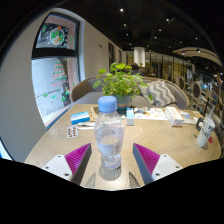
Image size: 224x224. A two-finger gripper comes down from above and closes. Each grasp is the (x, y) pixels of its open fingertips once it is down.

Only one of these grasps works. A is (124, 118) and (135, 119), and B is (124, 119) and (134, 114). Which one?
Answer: A

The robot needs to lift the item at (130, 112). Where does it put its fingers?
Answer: [[125, 119], [134, 118]]

